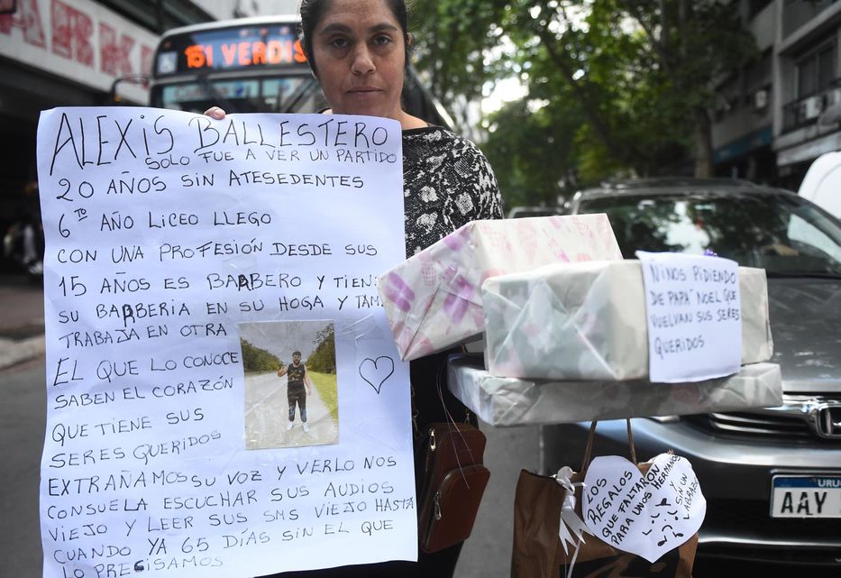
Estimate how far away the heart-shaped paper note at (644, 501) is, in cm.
135.1
